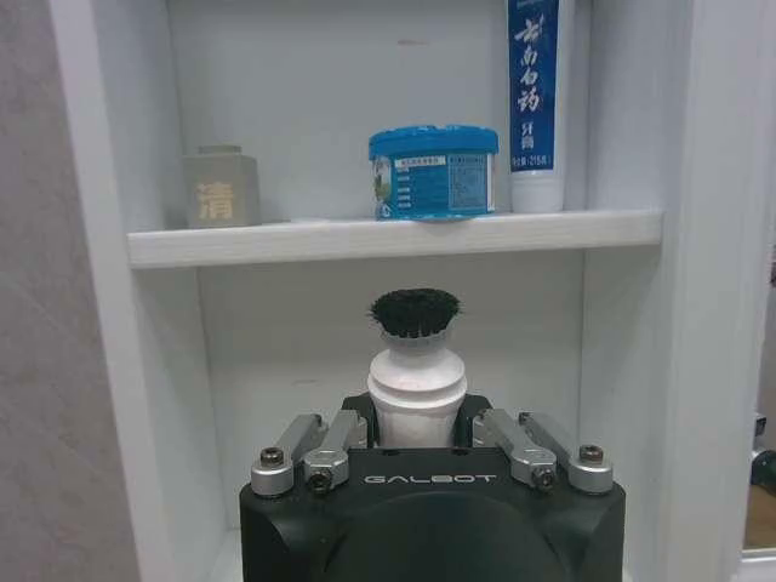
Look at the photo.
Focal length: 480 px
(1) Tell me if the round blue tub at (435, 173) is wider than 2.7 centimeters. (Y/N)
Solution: Y
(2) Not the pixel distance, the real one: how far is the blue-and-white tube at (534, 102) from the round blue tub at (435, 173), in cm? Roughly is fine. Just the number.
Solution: 10
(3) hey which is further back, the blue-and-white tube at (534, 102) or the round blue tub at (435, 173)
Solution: blue-and-white tube
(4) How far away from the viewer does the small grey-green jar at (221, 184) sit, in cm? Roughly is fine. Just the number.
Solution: 26
